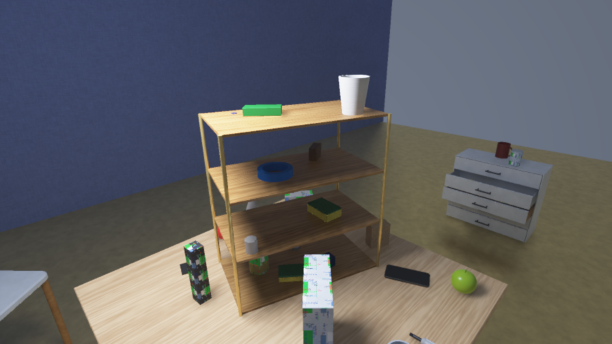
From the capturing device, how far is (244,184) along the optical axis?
904 millimetres

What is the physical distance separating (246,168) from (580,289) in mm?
2124

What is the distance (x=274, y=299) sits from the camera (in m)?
0.972

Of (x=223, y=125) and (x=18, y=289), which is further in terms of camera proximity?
(x=18, y=289)

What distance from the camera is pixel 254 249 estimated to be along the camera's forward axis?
2.906 ft

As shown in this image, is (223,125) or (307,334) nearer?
(307,334)

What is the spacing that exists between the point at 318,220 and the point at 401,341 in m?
0.441

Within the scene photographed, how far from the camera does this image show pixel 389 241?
49.42 inches

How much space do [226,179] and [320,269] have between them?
30.9 centimetres

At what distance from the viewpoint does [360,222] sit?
1.044 metres

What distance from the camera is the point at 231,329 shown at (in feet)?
2.887

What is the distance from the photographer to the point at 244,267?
111.4 centimetres

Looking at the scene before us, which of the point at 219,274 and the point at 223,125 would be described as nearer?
the point at 223,125

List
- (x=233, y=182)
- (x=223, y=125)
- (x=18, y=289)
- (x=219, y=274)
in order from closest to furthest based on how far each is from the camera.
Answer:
(x=223, y=125) → (x=233, y=182) → (x=219, y=274) → (x=18, y=289)

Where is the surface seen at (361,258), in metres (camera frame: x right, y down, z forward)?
(0.198, 0.308, 1.151)

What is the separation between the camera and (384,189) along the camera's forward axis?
1.006 meters

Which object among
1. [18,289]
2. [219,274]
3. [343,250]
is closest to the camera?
[219,274]

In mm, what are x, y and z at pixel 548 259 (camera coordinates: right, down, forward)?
(1625, 584, 2168)

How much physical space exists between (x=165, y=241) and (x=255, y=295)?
1.701 metres

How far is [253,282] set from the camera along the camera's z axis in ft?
3.413

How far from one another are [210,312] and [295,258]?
33.8 centimetres

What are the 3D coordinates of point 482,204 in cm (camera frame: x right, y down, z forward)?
(127.7, 23.5, 233.6)

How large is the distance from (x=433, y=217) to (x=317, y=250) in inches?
71.80
